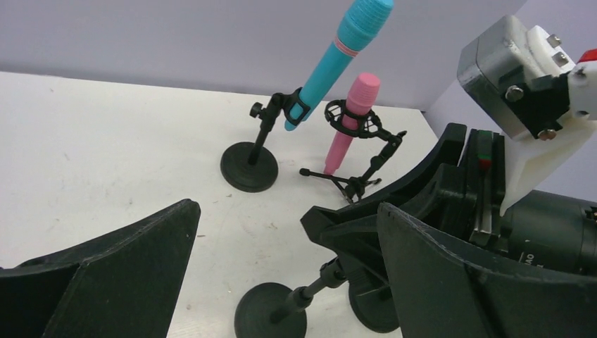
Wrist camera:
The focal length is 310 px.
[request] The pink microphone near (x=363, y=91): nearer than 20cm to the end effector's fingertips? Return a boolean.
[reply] false
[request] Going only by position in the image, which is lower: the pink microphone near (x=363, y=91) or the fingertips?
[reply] the fingertips
